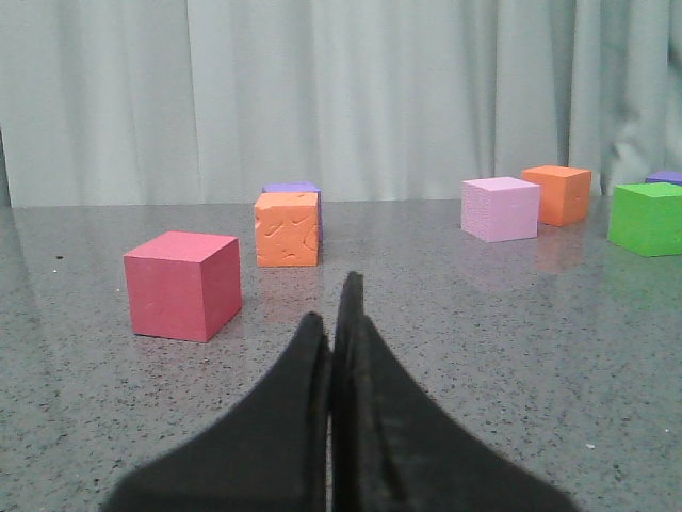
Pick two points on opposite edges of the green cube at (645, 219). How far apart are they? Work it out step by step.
Actual size: about 7.6 cm
Endpoints: (645, 184), (645, 255)
Apparent size = 255 - 184 = 71 px
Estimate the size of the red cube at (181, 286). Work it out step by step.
Actual size: about 8.1 cm
Endpoints: (128, 286), (240, 286)
Apparent size = 240 - 128 = 112 px
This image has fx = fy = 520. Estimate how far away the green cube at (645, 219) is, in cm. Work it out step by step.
Depth = focal length * actual size / apparent size = 520 * 7.6 / 71 = 55.7 cm
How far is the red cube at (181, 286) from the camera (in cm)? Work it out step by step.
Depth = focal length * actual size / apparent size = 520 * 8.1 / 112 = 37.6 cm
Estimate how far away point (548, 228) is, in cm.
62.3
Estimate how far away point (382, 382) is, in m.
0.087
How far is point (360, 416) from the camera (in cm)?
7.9
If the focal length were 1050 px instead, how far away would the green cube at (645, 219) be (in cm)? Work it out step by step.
Depth = focal length * actual size / apparent size = 1050 * 7.6 / 71 = 112.4 cm
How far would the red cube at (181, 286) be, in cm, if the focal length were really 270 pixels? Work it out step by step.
Depth = focal length * actual size / apparent size = 270 * 8.1 / 112 = 19.5 cm
